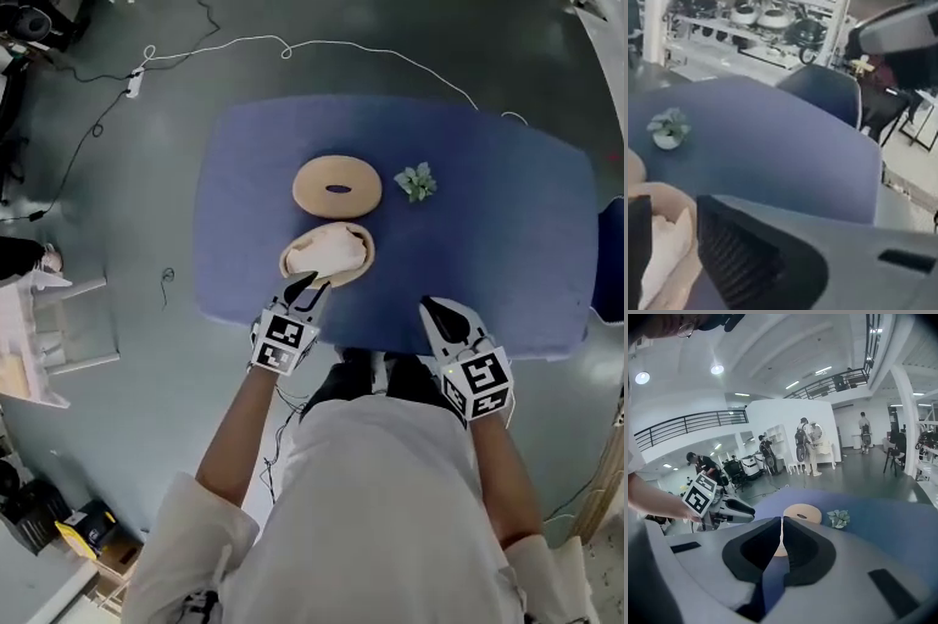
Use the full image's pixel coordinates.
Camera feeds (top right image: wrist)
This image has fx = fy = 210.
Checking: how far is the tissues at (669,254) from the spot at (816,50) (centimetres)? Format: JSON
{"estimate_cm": 186.0}

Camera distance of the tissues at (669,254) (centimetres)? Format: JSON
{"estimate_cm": 22.4}

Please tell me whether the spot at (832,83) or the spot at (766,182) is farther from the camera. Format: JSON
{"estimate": "spot at (832,83)"}

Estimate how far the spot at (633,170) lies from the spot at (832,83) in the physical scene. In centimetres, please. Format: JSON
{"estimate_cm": 96.2}

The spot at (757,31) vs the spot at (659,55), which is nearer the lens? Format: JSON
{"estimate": "spot at (757,31)"}

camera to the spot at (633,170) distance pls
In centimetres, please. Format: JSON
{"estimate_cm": 32.1}

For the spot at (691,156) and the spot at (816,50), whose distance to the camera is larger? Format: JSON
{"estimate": "spot at (816,50)"}

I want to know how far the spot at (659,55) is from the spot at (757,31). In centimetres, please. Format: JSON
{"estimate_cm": 156.2}

